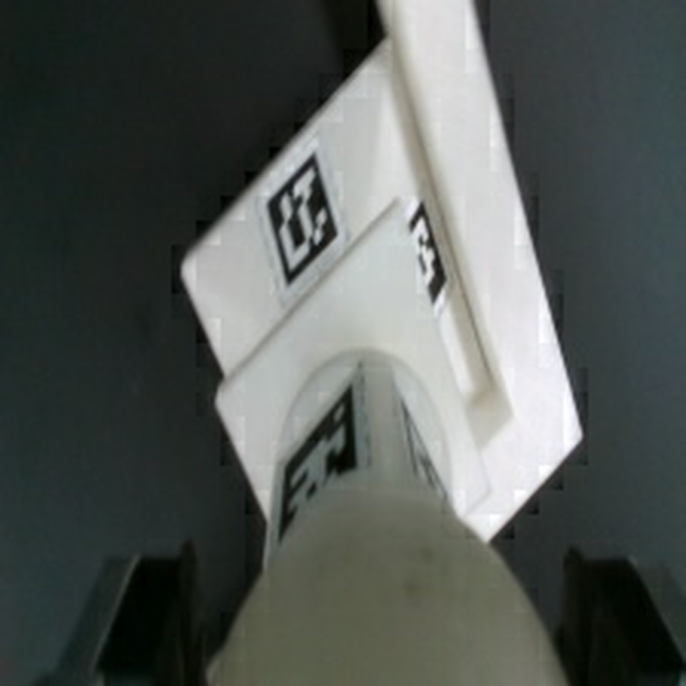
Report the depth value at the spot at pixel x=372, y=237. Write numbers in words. Twelve centimetres.
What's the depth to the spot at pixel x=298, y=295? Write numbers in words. Sixteen centimetres.
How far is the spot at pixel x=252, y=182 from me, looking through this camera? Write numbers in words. Eighteen centimetres.
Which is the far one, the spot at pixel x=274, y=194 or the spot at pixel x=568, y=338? The spot at pixel x=568, y=338.
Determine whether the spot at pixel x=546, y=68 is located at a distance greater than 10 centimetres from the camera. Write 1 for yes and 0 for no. 1
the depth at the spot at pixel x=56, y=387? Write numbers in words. Nineteen centimetres.
